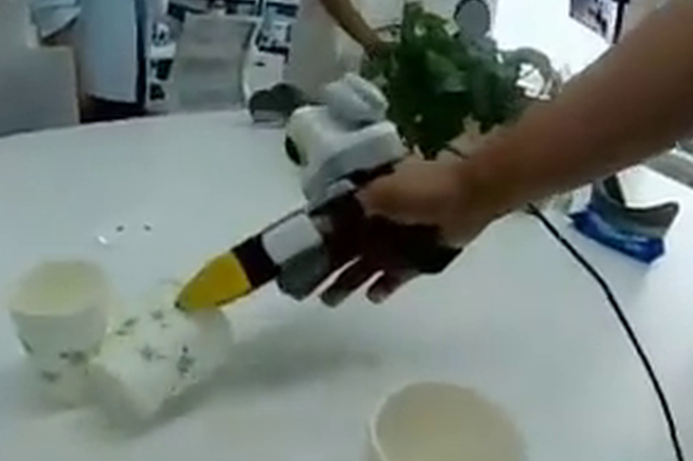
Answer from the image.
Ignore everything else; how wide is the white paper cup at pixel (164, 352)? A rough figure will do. 3 in
